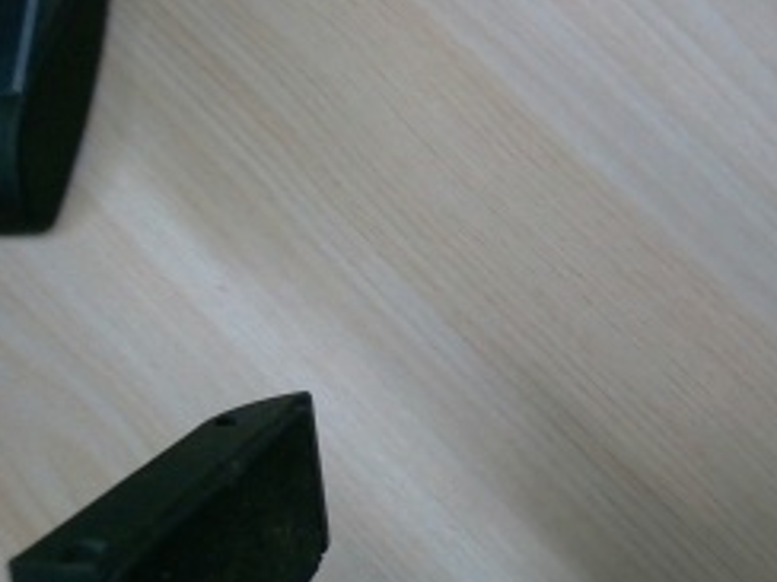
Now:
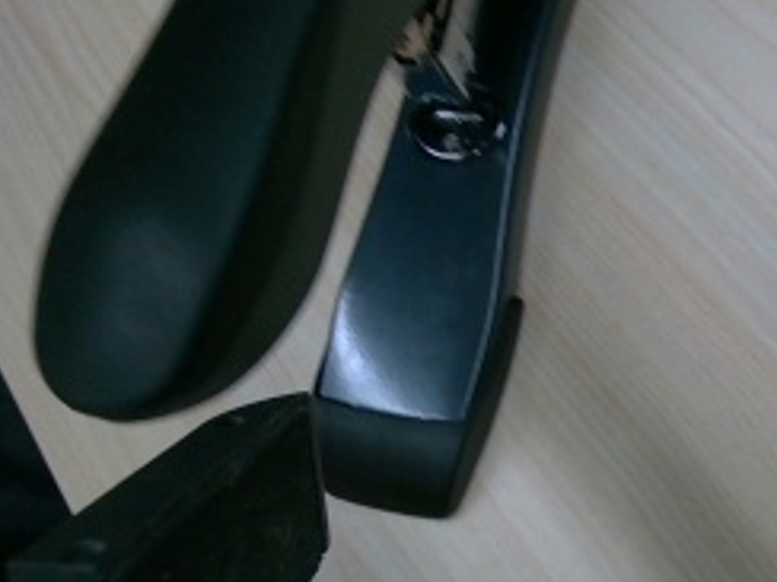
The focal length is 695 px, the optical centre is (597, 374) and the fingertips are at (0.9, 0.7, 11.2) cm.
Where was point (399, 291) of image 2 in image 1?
out of view
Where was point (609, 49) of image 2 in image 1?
out of view
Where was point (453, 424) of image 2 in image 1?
[2, 99]
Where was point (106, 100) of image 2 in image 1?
out of view
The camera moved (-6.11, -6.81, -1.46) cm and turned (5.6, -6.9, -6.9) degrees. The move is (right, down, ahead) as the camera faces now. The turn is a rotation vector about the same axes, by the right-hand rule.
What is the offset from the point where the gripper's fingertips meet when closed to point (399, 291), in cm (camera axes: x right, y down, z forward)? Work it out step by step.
In image 1: out of view, so can't triangulate
Depth by eye ≈ 18.7 cm
Right of the camera = (x - centre x) * depth / focal length = (399 - 597) * 18.7 / 695 = -5.3 cm
Down from the camera = (y - centre y) * depth / focal length = (291 - 374) * 18.7 / 695 = -2.2 cm
Offset = (right, down, depth) - fingertips = (-5.3, -2.2, 18.7) - (0.9, 0.7, 11.2) = (-6.2, -2.9, 7.5) cm
Would the fingertips close on that exact spot? no
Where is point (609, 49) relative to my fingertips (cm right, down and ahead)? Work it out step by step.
In image 1: out of view, so can't triangulate
Depth by eye ≈ 20.7 cm
Right of the camera = (x - centre x) * depth / focal length = (609 - 597) * 20.7 / 695 = 0.4 cm
Down from the camera = (y - centre y) * depth / focal length = (49 - 374) * 20.7 / 695 = -9.7 cm
Offset = (right, down, depth) - fingertips = (0.4, -9.7, 20.7) - (0.9, 0.7, 11.2) = (-0.5, -10.4, 9.5) cm
Would the fingertips close on that exact spot? no
